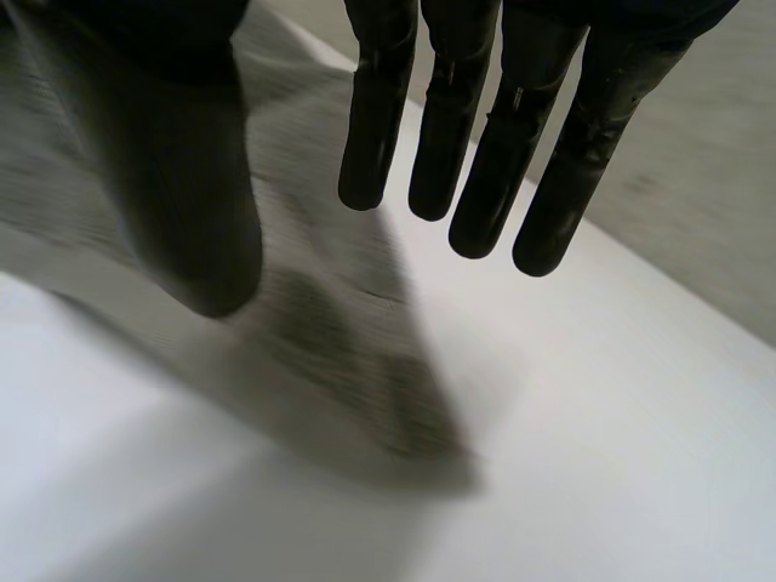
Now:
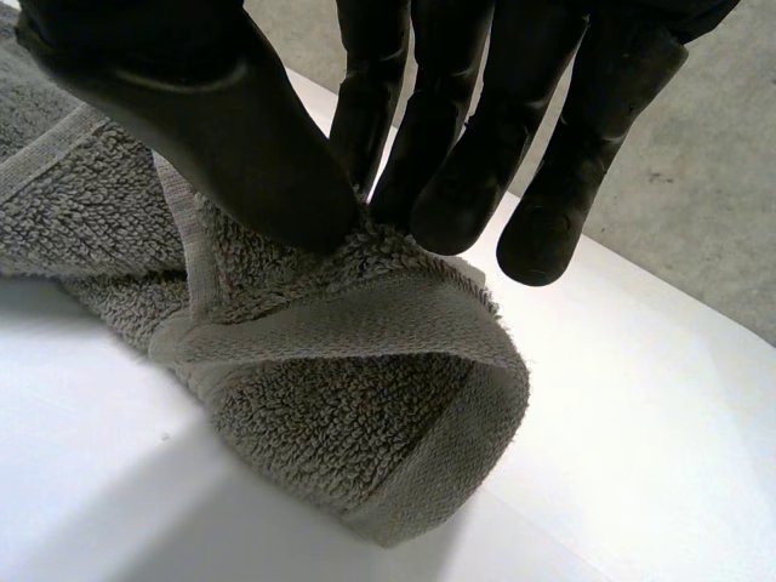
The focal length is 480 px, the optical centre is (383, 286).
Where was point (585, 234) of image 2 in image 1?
[724, 314]
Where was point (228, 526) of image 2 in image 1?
out of view
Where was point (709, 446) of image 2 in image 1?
out of view
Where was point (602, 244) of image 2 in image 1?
[745, 329]
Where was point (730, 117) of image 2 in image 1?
out of view
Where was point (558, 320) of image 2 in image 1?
[724, 462]
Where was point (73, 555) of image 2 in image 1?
out of view
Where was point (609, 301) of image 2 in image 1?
[775, 425]
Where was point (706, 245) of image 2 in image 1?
out of view
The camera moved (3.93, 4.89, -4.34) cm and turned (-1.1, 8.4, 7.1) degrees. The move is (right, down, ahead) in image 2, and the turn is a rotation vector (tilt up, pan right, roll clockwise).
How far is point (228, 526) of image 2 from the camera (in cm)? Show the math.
In image 1: out of view, so can't triangulate
Depth by eye ≈ 13.1 cm
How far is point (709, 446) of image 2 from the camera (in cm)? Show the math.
In image 1: out of view, so can't triangulate
Depth by eye ≈ 28.3 cm
